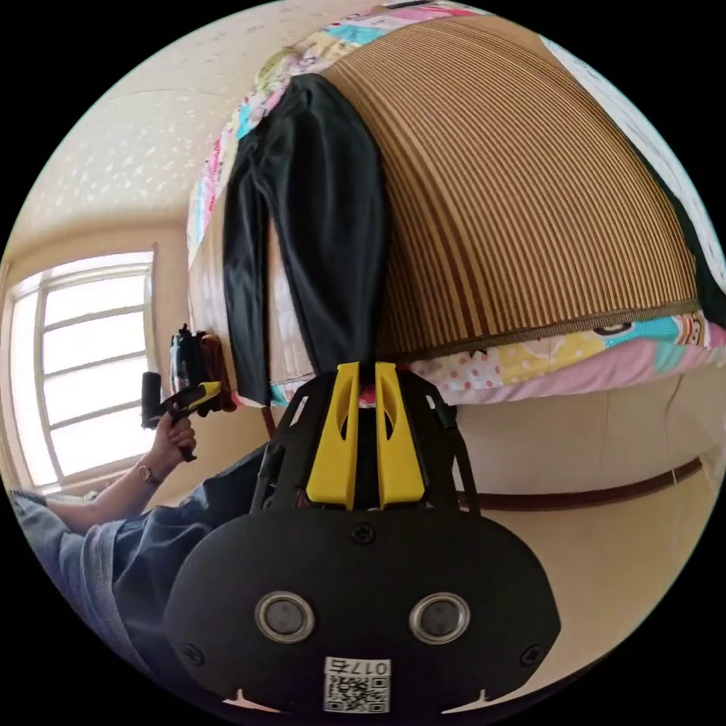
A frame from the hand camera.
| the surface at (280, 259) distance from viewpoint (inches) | 16.9 |
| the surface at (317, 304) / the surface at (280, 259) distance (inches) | 7.4 |
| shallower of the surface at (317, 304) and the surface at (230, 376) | surface at (317, 304) |
